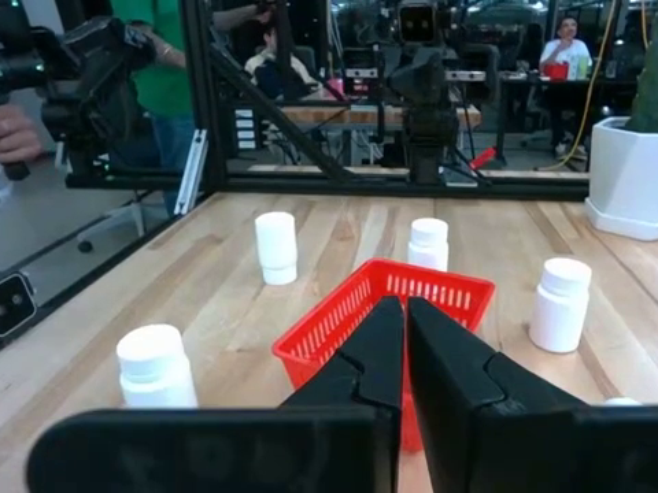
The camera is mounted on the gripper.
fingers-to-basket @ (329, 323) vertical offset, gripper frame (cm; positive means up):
-11.5
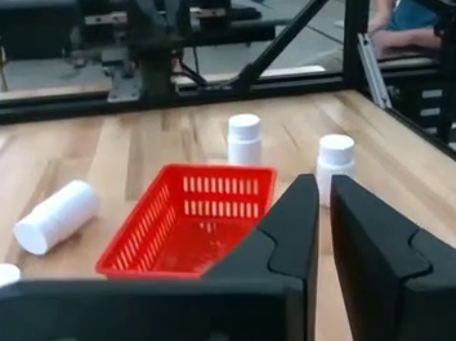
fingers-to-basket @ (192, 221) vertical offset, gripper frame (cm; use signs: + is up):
-18.0
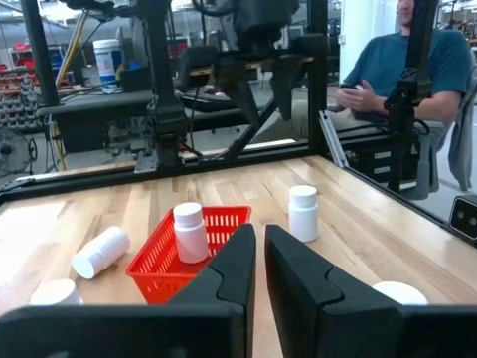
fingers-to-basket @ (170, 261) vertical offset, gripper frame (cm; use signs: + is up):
-18.1
